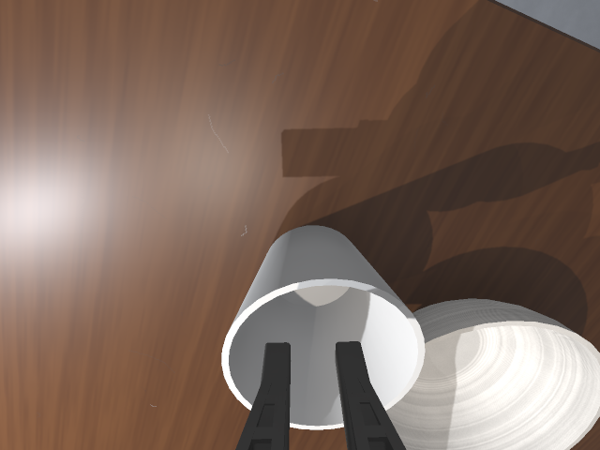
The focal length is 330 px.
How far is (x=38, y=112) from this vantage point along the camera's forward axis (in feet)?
0.56

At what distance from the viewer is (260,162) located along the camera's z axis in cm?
18.4

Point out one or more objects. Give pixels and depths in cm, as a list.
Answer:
- cup [322,326]: 20.8 cm
- bowl [498,381]: 24.5 cm

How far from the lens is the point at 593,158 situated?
190mm

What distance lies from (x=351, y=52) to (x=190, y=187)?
0.11 m

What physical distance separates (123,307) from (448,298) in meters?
0.22

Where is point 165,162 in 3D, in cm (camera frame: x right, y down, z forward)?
(-7.5, -3.5, 18.3)

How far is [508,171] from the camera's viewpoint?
0.628 ft

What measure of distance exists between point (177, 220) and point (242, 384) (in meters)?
0.10

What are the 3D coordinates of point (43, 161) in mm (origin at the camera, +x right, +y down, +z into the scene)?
(-141, -35, 180)

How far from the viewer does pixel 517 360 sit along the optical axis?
0.23 meters

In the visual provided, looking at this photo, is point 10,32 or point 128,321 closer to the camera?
point 10,32

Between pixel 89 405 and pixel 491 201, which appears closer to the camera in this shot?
pixel 491 201

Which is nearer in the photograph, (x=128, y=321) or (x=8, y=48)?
(x=8, y=48)

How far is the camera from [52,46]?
6.21 inches

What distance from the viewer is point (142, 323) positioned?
0.750 ft

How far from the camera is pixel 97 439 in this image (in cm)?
27.8

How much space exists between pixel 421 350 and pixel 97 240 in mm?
192
